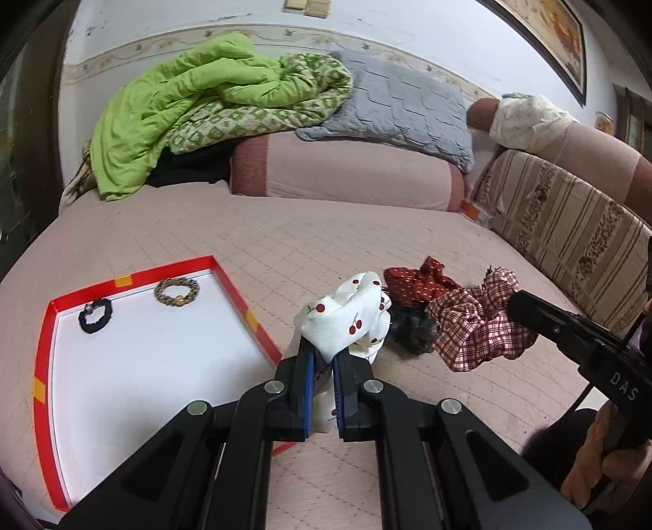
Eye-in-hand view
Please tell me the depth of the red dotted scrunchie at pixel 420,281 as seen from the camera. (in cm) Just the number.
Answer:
26.7
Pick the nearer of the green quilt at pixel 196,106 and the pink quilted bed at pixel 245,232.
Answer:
pink quilted bed
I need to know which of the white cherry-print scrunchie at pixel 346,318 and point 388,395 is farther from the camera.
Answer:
white cherry-print scrunchie at pixel 346,318
